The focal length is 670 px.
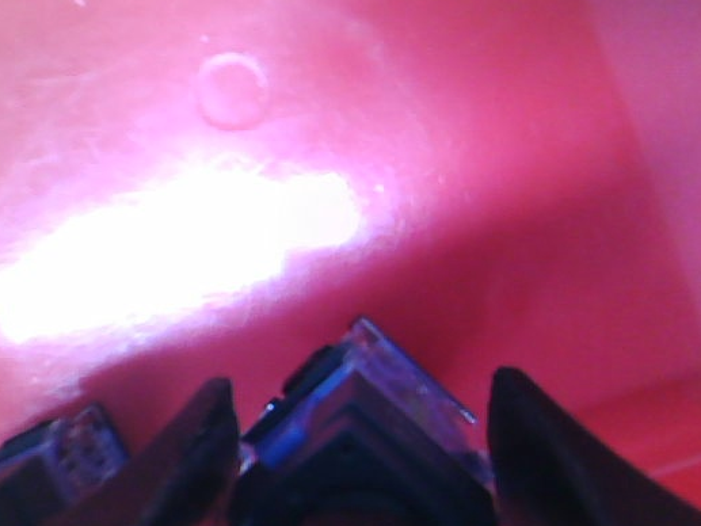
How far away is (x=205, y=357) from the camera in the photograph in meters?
0.150

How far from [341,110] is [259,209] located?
1.07 inches

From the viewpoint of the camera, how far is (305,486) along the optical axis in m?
0.099

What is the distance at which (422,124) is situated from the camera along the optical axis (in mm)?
137

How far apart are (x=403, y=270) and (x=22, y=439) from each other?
0.088 metres

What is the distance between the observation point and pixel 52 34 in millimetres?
139

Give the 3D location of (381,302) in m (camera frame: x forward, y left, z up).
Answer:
(0.145, -0.007, -0.009)

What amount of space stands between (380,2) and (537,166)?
0.046 meters

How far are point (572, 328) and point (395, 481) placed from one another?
64mm

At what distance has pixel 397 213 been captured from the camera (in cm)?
14.1

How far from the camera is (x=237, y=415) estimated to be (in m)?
0.105

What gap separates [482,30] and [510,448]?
0.267 feet

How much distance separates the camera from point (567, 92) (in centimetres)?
13.4

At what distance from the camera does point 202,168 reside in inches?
5.59

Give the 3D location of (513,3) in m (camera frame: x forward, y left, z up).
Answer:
(0.132, -0.032, 0.052)

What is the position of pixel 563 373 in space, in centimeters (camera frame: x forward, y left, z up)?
(14.5, -4.6, -2.4)

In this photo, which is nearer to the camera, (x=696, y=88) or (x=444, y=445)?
(x=444, y=445)

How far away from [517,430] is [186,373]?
8.1 centimetres

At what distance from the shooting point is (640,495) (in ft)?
0.248

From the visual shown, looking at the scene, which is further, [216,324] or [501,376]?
[216,324]
